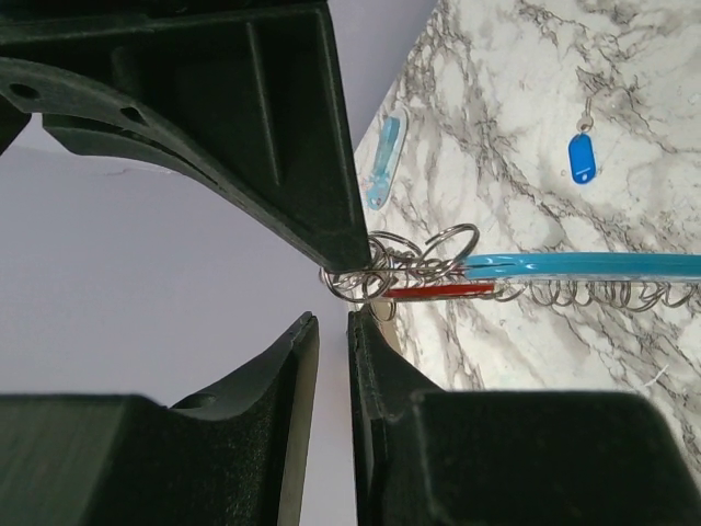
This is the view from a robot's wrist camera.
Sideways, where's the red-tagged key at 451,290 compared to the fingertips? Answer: Right 3.9 cm
